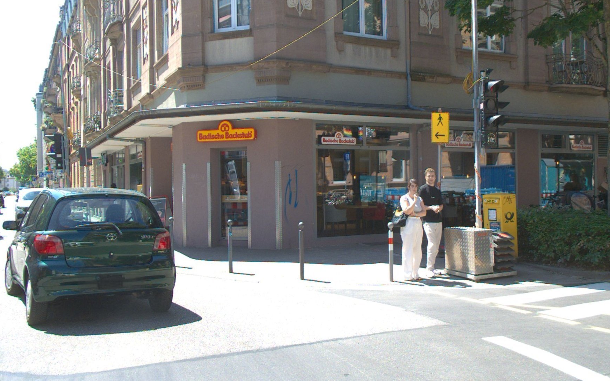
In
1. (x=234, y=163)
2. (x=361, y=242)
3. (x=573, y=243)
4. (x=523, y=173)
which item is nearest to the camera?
(x=573, y=243)

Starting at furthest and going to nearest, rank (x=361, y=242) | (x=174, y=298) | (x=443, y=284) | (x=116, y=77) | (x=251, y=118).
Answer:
1. (x=116, y=77)
2. (x=361, y=242)
3. (x=251, y=118)
4. (x=443, y=284)
5. (x=174, y=298)

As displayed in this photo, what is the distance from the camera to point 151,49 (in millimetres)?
17940

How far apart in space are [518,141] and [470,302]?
35.2ft

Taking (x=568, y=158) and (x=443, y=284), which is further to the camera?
(x=568, y=158)

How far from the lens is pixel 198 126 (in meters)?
14.2

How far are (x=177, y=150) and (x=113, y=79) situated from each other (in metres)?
11.9

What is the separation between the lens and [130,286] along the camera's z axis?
6243 millimetres

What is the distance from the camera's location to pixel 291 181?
1367cm

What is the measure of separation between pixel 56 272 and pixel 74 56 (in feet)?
138

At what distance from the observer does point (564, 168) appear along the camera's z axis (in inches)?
767

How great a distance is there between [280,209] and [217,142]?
7.44ft

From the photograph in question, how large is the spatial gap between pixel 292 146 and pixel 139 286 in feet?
25.5

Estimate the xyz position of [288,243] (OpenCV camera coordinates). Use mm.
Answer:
(-399, 1210, 13571)

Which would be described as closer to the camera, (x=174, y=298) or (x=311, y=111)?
(x=174, y=298)

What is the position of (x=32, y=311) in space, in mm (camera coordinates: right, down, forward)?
(-3446, 1452, 7159)

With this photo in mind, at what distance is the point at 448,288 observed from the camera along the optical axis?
865cm

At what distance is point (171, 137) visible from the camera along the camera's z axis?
57.9 ft

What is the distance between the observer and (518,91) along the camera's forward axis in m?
17.2

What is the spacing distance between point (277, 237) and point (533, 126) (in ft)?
27.0

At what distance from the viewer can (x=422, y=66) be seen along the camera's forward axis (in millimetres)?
15374

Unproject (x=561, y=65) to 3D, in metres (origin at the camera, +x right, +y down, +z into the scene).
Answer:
(8.39, -3.90, 18.29)

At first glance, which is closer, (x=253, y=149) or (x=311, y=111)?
(x=311, y=111)
